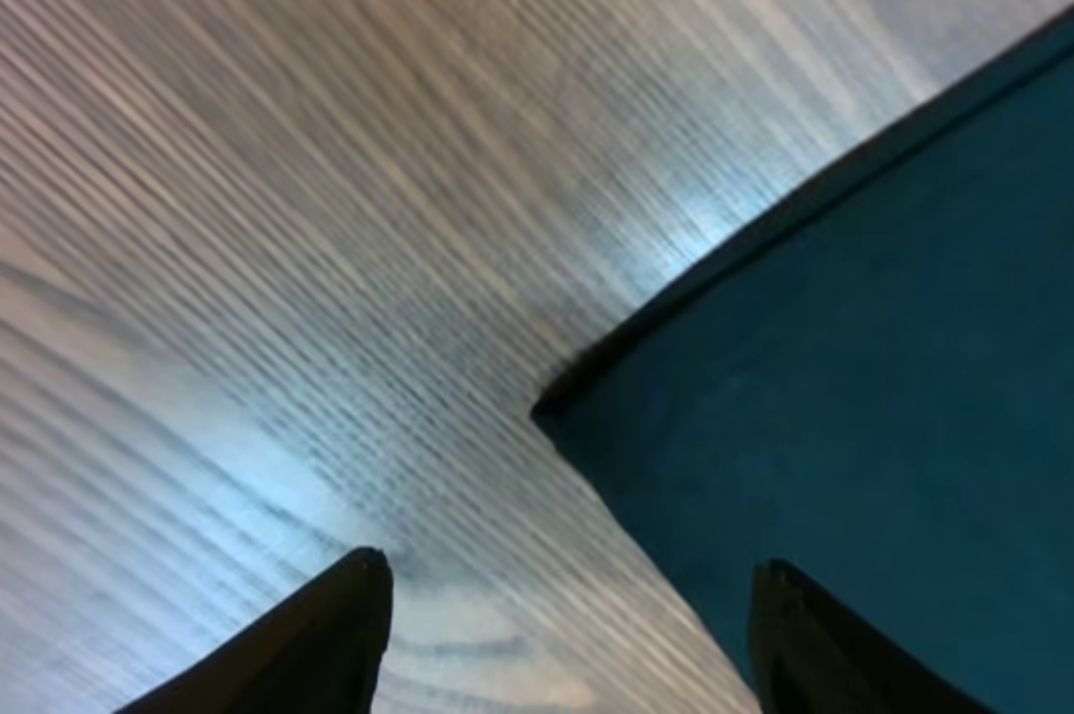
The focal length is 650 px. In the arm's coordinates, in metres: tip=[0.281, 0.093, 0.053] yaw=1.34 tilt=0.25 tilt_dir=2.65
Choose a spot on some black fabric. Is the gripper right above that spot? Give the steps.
Black fabric: pixel (904, 412)
Going straight down, the gripper lands at: (553, 442)
Error right in the picture ≈ 0.085 m
Error up in the picture ≈ 0.007 m
Picture right, in the arm's axes = (cos(yaw), sin(yaw)) = (cos(1.34), sin(1.34)) = (0.229, 0.973)
Picture up, in the arm's axes = (-sin(yaw), cos(yaw)) = (-0.973, 0.229)
Move = error right * picture right + error up * picture up = 0.085 * (0.229, 0.973) + 0.007 * (-0.973, 0.229) = (0.013, 0.084) m
Goal = tip + move = (0.281, 0.093) + (0.013, 0.084) = (0.294, 0.177) m
Length of the move = sqrt(0.013^2 + 0.084^2) = 0.085 m
Lined up (within 0.02 m)? 0.085 >= 0.02, so no
